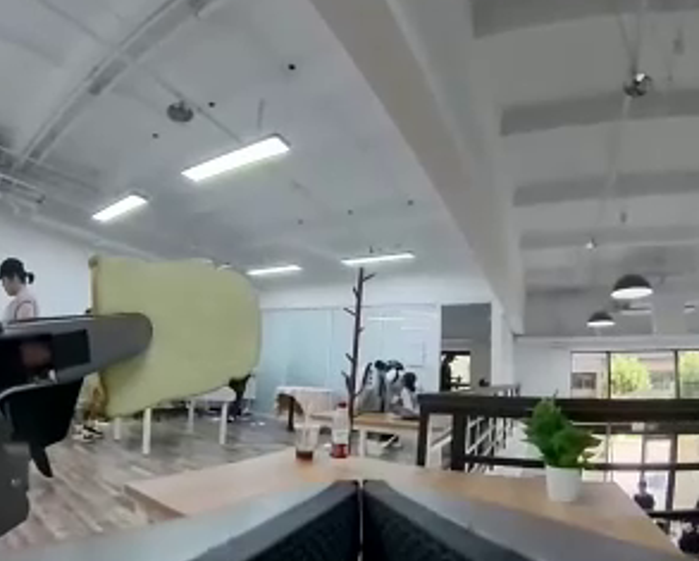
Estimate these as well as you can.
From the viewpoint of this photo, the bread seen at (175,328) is 0.24 m away.
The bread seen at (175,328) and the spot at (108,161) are 5.72 m apart.
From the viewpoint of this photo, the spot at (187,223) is 6.71 m away.
